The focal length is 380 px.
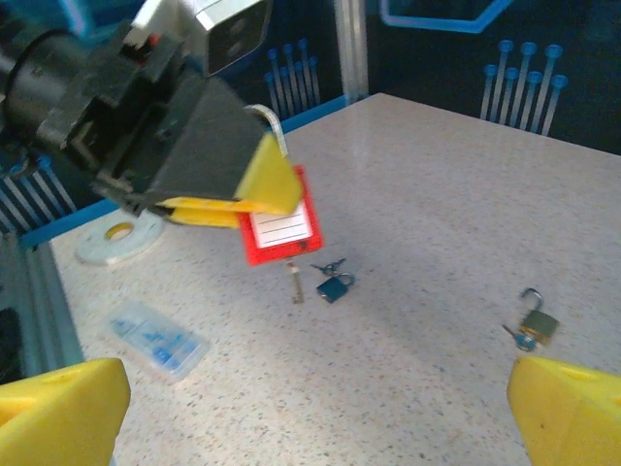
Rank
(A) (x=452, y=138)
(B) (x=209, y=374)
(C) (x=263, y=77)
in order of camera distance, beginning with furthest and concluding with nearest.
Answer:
1. (C) (x=263, y=77)
2. (A) (x=452, y=138)
3. (B) (x=209, y=374)

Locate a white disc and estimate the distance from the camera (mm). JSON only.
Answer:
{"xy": [119, 237], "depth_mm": 540}

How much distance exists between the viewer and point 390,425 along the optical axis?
296 millimetres

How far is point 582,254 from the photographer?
402mm

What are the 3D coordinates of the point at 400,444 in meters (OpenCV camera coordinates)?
(0.067, 0.156, 0.285)

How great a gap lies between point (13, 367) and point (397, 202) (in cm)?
47.6

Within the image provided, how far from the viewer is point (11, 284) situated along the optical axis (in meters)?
0.502

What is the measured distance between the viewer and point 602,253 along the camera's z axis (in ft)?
1.309

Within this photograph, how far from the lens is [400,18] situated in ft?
2.370

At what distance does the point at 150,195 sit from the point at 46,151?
2.20 inches

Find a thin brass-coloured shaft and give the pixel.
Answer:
[297, 283]

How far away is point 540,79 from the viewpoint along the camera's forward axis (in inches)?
22.56

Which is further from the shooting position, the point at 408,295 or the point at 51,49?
the point at 408,295

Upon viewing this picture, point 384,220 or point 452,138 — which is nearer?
point 384,220

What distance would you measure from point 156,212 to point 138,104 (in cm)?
6.1

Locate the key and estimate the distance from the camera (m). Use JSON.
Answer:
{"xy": [329, 267], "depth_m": 0.438}

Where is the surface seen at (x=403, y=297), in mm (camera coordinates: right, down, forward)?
(95, 63, 394)

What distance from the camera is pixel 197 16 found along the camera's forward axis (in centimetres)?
17.7

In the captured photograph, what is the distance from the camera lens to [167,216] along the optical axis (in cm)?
19.9

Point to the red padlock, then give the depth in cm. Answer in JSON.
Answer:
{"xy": [279, 226], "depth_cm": 19.0}

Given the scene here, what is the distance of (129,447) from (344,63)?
80.3cm
